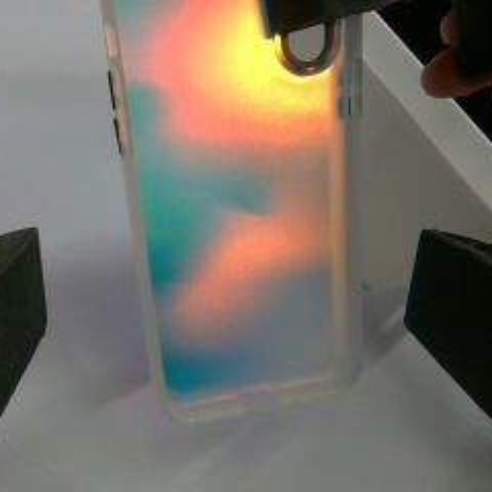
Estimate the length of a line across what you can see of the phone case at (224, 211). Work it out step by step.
True span ≈ 7.3 cm
Edge pixels: (130, 211), (357, 211)
Span in pixels = 357 - 130 = 227 px
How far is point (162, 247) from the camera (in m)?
0.137
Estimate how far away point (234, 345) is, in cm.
14.8
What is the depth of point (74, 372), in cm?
17.8
